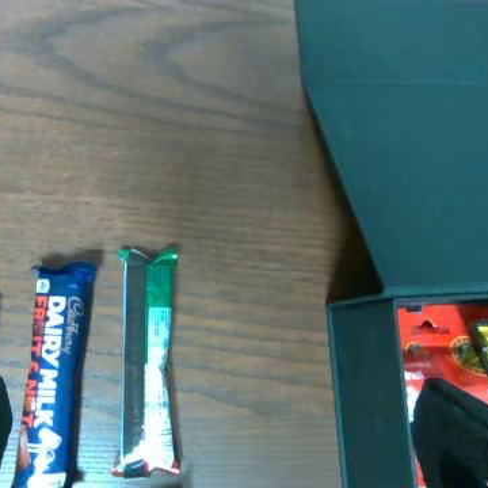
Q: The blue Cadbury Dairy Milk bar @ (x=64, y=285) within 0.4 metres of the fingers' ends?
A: Yes.
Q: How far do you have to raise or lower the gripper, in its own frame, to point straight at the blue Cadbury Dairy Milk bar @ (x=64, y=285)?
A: 0.065 metres down.
